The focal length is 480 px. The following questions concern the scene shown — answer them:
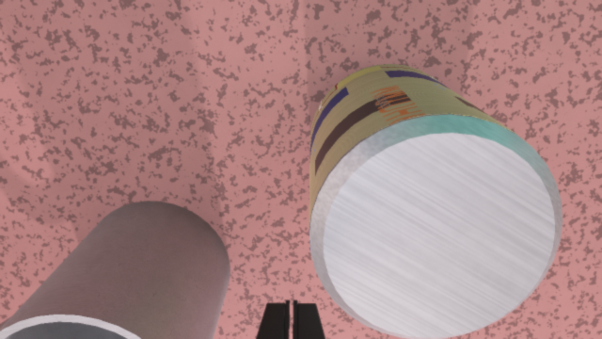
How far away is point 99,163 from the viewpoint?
25.0cm

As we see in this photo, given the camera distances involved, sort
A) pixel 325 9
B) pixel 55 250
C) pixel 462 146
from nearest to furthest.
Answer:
1. pixel 462 146
2. pixel 325 9
3. pixel 55 250

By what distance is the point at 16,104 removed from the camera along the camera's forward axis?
24.0 centimetres

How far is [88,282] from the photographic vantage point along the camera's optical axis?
183 mm

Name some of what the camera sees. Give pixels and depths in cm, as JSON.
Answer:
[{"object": "can", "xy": [425, 206], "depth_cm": 13.5}, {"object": "mug", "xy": [133, 281], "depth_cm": 19.0}]

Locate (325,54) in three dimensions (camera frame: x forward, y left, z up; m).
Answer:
(0.229, -0.012, 0.055)

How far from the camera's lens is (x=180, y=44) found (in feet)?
0.750

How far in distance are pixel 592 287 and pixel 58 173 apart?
29.7 cm

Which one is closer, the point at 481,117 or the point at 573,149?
the point at 481,117

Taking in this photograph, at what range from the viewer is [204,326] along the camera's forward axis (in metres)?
0.208

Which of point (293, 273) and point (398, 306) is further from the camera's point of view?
point (293, 273)

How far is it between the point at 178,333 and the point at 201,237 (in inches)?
2.61

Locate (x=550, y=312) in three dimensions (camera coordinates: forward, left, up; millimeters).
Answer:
(275, -143, -81)

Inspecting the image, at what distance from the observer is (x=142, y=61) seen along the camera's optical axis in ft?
0.760

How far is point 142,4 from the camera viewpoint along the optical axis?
0.223 m

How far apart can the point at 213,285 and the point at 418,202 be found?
13.2 cm

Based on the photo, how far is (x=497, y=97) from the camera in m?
0.234

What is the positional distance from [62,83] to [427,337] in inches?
7.95
